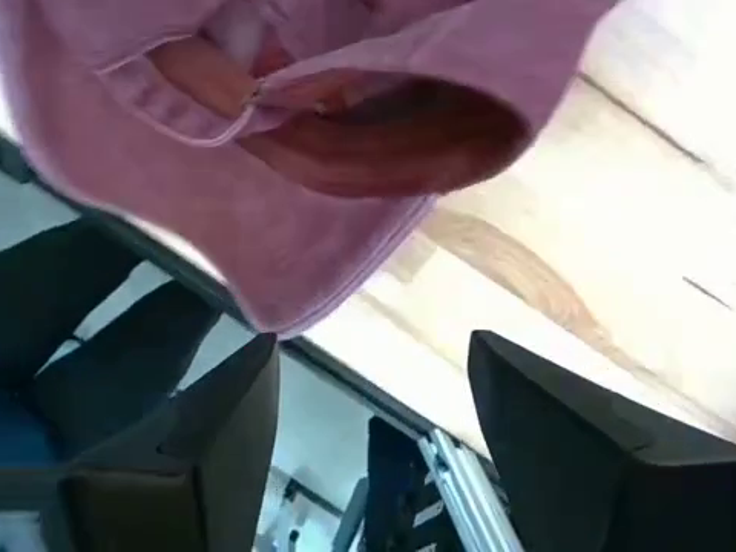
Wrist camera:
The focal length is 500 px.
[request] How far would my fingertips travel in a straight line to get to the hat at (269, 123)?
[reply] Around 118 millimetres to the hat at (269, 123).
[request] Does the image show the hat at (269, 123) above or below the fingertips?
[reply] The hat at (269, 123) appears above the fingertips in the image.
